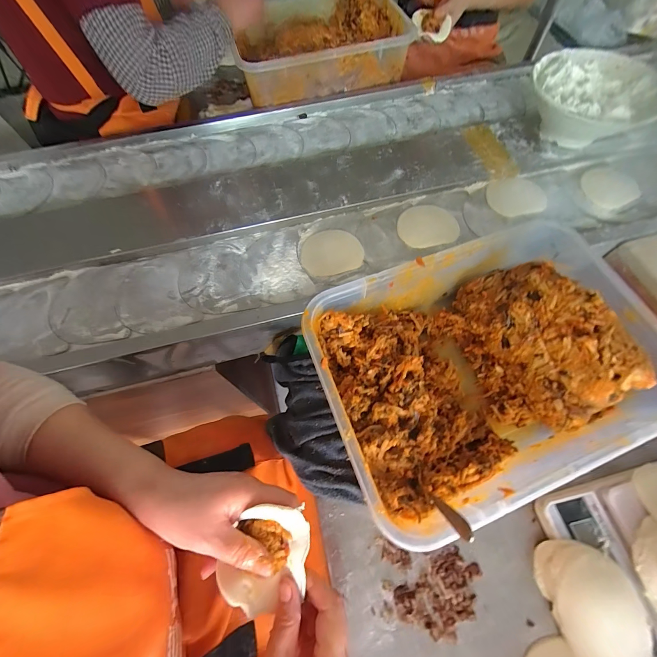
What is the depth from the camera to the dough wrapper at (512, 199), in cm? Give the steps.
Edge pixels: (486, 197), (547, 197)
Physical span across the line of sight ≈ 10.9 cm
Span in pixels = 547 − 486 = 61 px
Focal length ≈ 310 px
Depth = focal length × physical span ÷ span in pixels = 310 × 10.9 ÷ 61 = 55.4 cm
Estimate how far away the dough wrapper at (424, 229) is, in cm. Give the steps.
Edge pixels: (396, 227), (459, 227)
Physical span across the line of sight ≈ 11.0 cm
Span in pixels = 459 − 396 = 63 px
Depth = focal length × physical span ÷ span in pixels = 310 × 11.0 ÷ 63 = 54.1 cm
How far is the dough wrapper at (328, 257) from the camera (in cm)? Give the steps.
Edge pixels: (299, 254), (364, 254)
Physical span across the line of sight ≈ 11.0 cm
Span in pixels = 364 − 299 = 65 px
Depth = focal length × physical span ÷ span in pixels = 310 × 11.0 ÷ 65 = 52.5 cm
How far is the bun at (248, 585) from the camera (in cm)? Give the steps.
Edge pixels: (258, 504), (258, 617)
Physical span across the line of sight ≈ 9.4 cm
Span in pixels = 617 − 504 = 113 px
Depth = focal length × physical span ÷ span in pixels = 310 × 9.4 ÷ 113 = 25.8 cm
